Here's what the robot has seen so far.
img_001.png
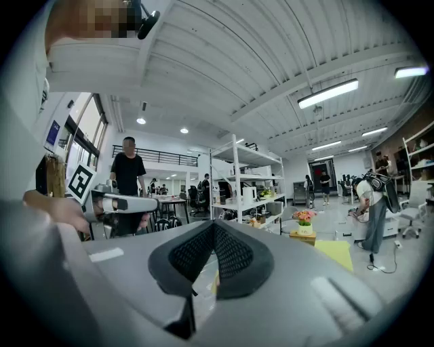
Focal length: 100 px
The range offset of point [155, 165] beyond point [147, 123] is 1.13 m.
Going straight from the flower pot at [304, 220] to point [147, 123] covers 7.20 m.
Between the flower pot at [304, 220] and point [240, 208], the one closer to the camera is the flower pot at [304, 220].
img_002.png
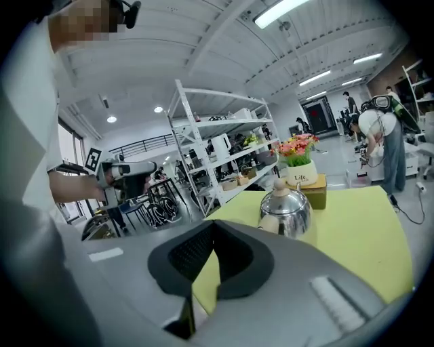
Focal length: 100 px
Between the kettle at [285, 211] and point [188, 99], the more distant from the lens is point [188, 99].
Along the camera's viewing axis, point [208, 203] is 1.59 m out.
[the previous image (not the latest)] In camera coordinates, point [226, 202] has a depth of 1.59 m.
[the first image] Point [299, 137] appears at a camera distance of 3.10 m.
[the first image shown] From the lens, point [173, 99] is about 1.53 m away.
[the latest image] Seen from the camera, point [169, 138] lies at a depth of 6.68 m.
